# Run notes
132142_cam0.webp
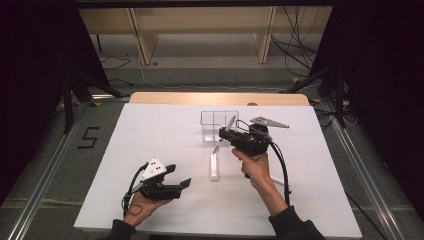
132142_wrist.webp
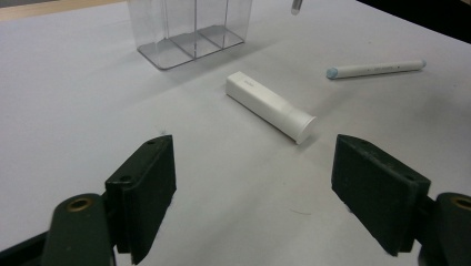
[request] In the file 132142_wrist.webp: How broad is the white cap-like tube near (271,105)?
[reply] It measures about 2.4 cm.
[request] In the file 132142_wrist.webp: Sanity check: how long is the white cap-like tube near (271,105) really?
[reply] About 9.1 cm, I think.
